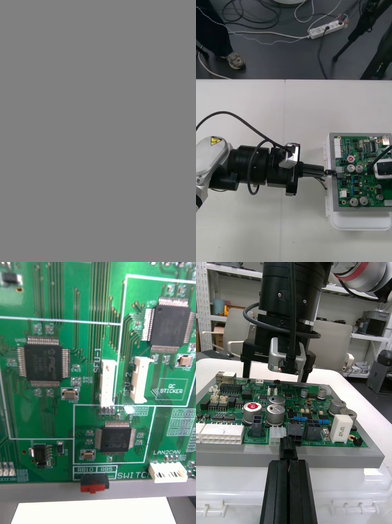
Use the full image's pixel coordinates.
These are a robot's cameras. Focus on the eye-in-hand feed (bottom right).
The photo places the harness plug located at (288, 451) at a depth of 11 cm.
Going straight from the black connector located at (295, 430) to the harness plug located at (288, 451) covers 3 cm.
Between the point at (372, 316) and the point at (335, 286), the distance is 76 cm.
The estimated depth of the black connector located at (295, 430) from the camera is 14 cm.
